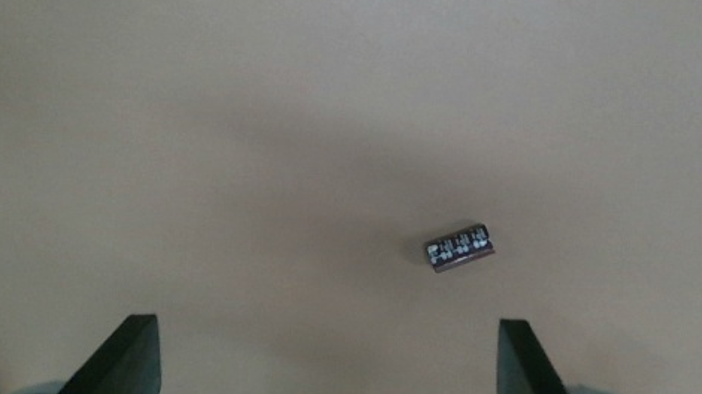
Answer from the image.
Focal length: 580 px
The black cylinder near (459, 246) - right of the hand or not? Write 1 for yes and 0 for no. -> 1
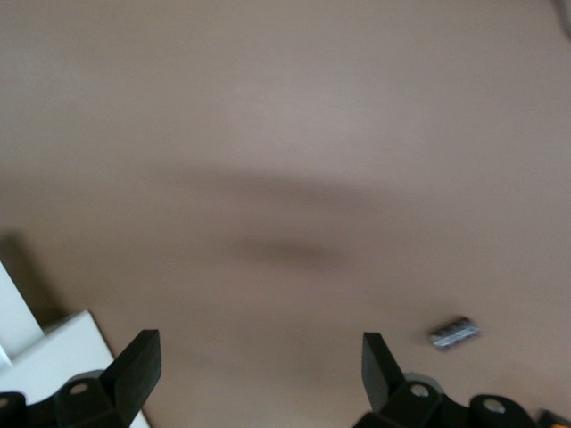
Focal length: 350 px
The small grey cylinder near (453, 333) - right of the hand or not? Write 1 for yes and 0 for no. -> 1
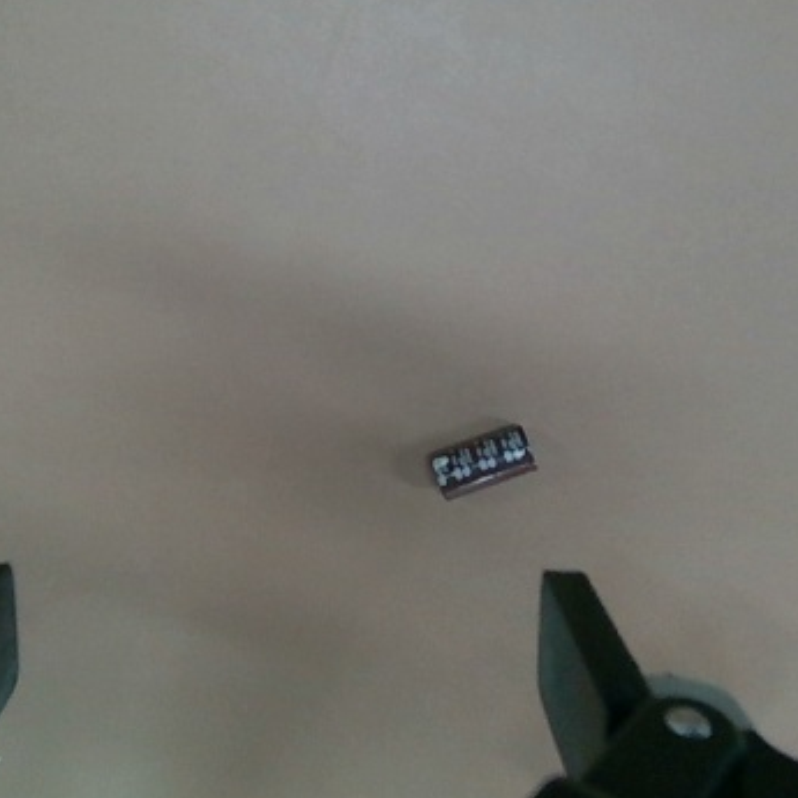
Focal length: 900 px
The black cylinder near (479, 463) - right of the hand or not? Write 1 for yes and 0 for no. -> 1
